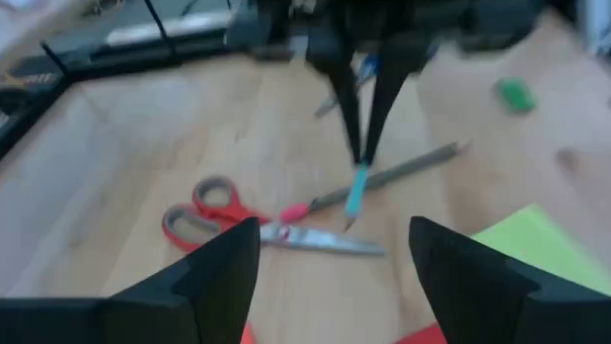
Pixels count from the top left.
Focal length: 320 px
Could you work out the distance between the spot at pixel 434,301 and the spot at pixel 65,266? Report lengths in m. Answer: 0.322 meters.
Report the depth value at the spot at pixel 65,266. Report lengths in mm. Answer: 284 millimeters.
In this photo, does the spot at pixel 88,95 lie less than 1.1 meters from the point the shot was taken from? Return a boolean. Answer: True
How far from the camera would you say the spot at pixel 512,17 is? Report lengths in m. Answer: 0.166 meters.
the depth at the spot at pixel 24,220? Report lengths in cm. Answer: 33.6 centimeters.
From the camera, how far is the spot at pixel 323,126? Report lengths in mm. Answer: 345 millimeters.
